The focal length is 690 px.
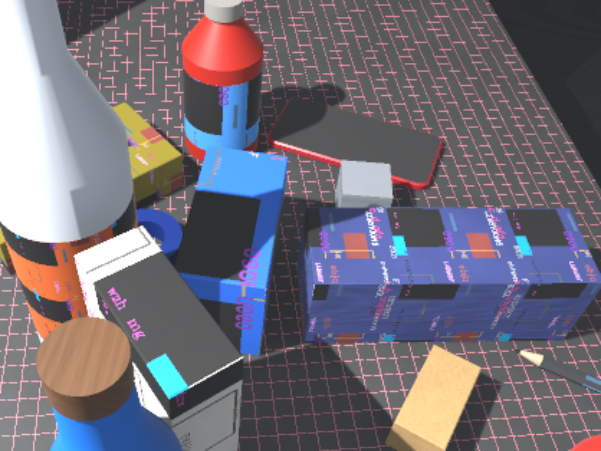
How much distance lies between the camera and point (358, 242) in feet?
1.565

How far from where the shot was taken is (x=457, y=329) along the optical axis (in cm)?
50.4

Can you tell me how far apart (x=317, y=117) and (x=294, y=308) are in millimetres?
220

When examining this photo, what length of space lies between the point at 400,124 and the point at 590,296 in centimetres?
26.5

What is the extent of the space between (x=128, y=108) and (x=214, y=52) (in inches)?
4.27

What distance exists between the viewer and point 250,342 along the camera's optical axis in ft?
1.569

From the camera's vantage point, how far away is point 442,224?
0.496 meters

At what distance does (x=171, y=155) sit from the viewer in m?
0.567

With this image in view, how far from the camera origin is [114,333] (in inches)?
8.84

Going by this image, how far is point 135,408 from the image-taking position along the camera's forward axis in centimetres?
24.0

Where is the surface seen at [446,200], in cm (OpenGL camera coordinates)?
(12.7, 2.2, -61.7)

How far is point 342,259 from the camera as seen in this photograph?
0.465 m

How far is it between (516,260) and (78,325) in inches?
13.26

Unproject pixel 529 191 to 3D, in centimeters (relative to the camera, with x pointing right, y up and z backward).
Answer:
(20.4, 3.0, -63.4)

